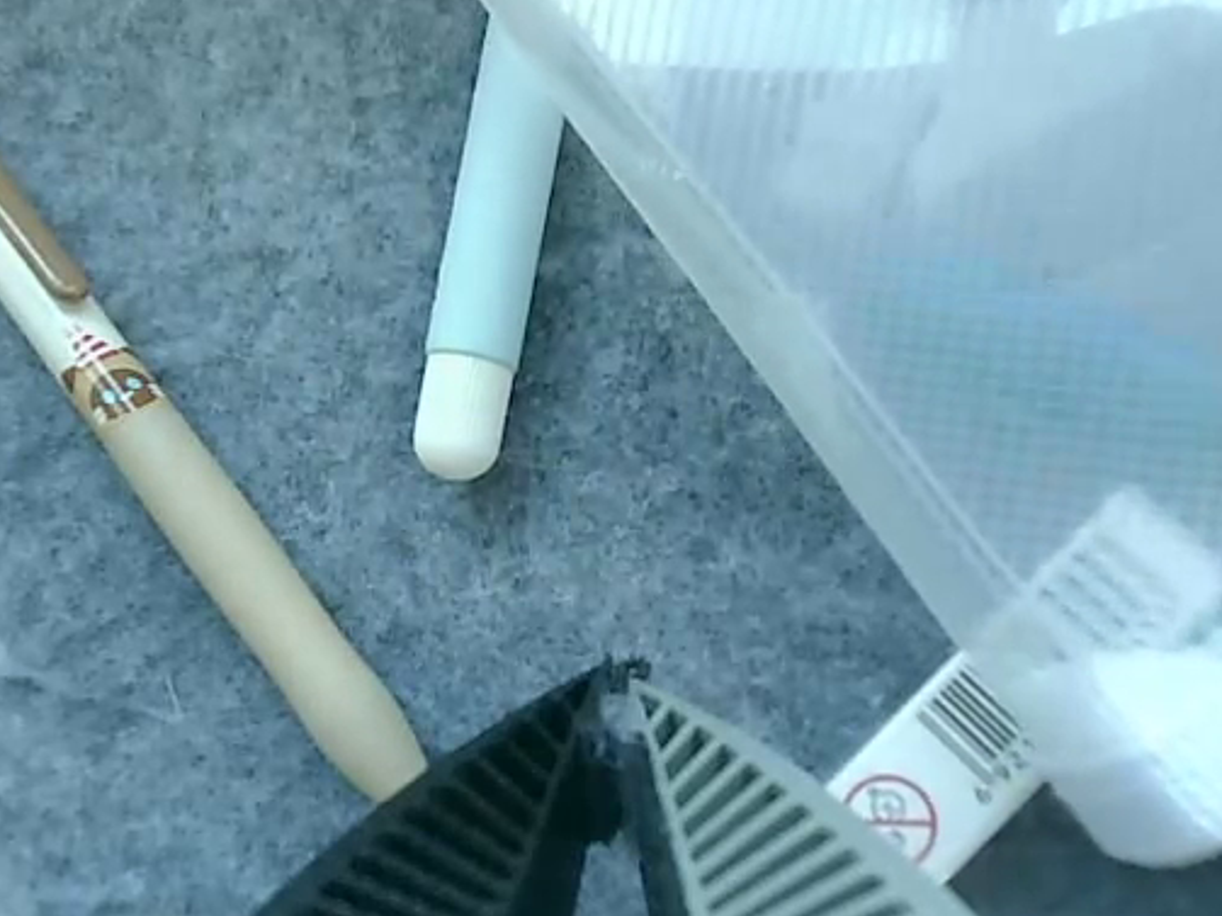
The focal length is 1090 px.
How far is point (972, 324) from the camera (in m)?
0.128
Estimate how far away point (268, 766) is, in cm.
14.2
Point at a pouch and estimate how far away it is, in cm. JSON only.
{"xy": [965, 261], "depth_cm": 12.9}
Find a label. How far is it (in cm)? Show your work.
Pixel: (965, 749)
Endpoints: (892, 719), (999, 825)
Size in the image = √((999 - 892)² + (825 - 719)²) = 151 px
Actual size ≈ 1.5 cm
Depth = focal length × actual size / size in the image = 1090 × 1.5 / 151 = 10.8 cm
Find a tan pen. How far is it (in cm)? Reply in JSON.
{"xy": [142, 431], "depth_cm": 14.0}
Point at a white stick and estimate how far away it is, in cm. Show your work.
Pixel: (491, 236)
Endpoints: (448, 480), (527, 67)
Size in the image = √((527 - 448)² + (480 - 67)²) = 420 px
Actual size ≈ 5.4 cm
Depth = focal length × actual size / size in the image = 1090 × 5.4 / 420 = 14.0 cm
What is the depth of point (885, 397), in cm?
12.9
